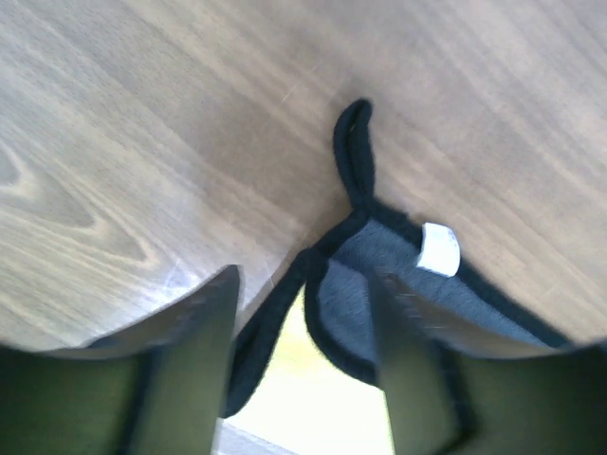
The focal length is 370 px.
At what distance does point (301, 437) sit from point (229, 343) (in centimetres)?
11.7

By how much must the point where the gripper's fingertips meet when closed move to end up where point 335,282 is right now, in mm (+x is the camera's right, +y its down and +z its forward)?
(16, 11, 30)

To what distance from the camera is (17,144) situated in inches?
6.29

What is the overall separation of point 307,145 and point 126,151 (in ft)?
0.264

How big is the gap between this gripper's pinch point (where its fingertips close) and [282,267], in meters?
0.036

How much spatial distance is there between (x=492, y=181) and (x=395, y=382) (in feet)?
0.402

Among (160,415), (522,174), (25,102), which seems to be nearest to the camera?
(160,415)

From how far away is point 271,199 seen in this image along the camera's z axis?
0.175 metres

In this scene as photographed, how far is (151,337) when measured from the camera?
7.8cm

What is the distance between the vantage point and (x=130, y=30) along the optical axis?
0.154 meters

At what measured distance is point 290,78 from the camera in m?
0.163

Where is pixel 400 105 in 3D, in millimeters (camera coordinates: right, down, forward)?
(43, -54, 170)

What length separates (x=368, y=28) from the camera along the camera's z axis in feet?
0.527

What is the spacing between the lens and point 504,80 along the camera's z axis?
0.171 meters

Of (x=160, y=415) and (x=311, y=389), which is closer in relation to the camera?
(x=160, y=415)

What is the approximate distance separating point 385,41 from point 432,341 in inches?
5.37

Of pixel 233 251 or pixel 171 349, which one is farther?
pixel 233 251

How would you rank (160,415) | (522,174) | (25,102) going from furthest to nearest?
(522,174) > (25,102) > (160,415)

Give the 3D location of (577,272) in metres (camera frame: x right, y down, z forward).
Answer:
(0.148, 0.027, 0.199)

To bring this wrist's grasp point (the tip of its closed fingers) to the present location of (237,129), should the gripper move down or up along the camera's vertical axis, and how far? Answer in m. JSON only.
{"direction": "up", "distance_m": 0.059}

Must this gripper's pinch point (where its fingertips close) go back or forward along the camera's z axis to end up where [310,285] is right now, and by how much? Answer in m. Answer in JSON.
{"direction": "forward", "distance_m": 0.030}

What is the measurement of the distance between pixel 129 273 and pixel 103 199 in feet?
0.121

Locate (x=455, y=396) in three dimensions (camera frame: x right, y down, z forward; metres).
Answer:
(0.025, 0.030, 0.062)

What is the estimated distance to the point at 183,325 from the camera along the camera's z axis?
8.6 centimetres

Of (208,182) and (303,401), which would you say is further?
(303,401)

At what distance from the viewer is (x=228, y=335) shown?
125 millimetres

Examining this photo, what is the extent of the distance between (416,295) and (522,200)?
0.376 ft
